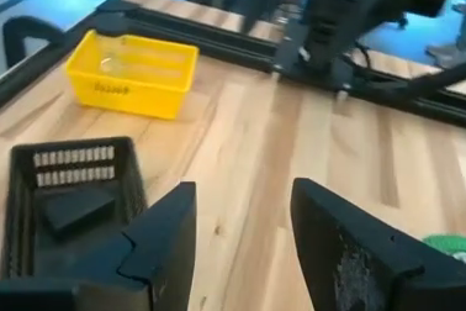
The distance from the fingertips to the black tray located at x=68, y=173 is three hundred twenty-nine millimetres.
